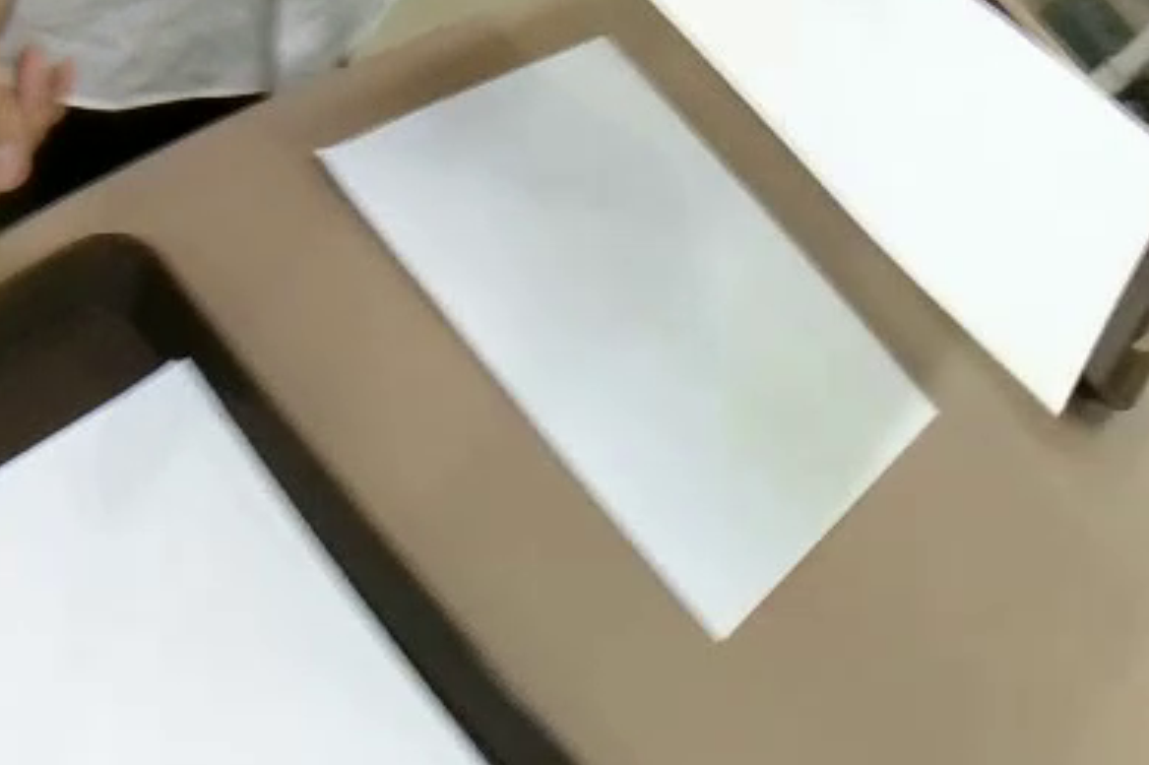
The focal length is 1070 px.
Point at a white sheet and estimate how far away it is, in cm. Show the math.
Location: (686, 361)
Endpoints: (464, 91), (825, 528)
Span in pixels = sqrt((825 - 464)^2 + (528 - 91)^2) = 567 px
Real span: about 29.4 cm
Depth = focal length * real span / span in pixels = 1070 * 29.4 / 567 = 55.5 cm
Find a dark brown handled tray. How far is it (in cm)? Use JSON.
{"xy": [95, 317], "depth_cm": 39.5}
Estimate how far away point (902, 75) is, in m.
0.439
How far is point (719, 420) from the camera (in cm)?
51.8
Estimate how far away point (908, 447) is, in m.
0.571
